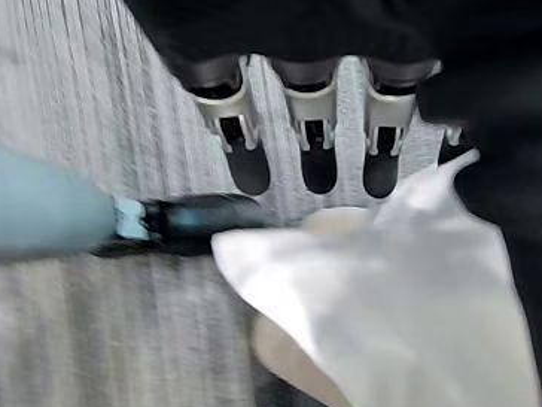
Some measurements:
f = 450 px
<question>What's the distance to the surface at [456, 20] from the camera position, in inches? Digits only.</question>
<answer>2.3</answer>
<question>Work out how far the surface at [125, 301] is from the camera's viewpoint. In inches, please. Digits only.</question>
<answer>24.3</answer>
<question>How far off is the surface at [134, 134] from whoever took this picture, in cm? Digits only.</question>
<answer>60.7</answer>
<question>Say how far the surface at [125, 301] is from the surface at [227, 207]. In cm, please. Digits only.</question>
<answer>19.3</answer>
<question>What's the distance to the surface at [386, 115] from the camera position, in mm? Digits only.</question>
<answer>148</answer>
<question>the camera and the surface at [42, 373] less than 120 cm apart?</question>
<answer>yes</answer>
